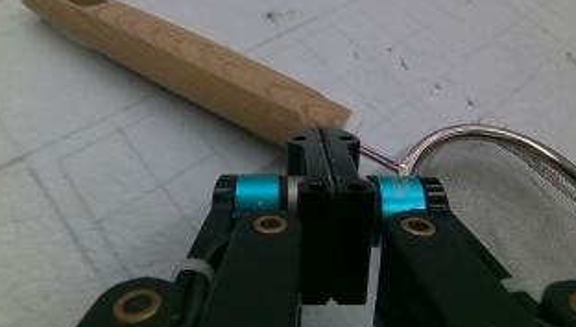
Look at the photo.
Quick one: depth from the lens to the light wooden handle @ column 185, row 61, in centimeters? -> Approximately 12.1 cm.
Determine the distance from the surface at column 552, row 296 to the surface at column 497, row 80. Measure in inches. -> approx 5.5 in
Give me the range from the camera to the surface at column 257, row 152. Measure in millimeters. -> It's about 129 mm away.
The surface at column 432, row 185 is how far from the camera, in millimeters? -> Roughly 81 mm.
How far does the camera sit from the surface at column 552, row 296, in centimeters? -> 5.5 cm.
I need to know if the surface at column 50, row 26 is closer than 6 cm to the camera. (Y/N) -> N.
